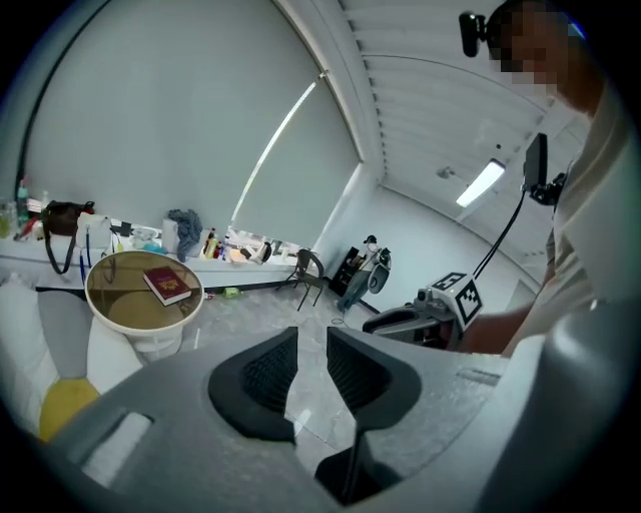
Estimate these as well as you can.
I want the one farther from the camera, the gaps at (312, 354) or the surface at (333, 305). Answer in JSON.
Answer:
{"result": "surface at (333, 305)"}
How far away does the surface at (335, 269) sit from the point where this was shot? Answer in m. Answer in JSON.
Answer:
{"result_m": 3.53}
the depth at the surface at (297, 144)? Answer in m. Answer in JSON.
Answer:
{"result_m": 1.43}
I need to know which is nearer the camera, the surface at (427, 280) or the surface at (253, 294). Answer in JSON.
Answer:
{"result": "surface at (253, 294)"}
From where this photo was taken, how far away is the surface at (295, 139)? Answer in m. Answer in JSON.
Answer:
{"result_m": 1.38}
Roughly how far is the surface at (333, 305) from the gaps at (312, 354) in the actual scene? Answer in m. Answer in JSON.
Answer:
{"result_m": 1.34}
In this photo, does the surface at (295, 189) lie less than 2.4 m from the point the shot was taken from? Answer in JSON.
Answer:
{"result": true}
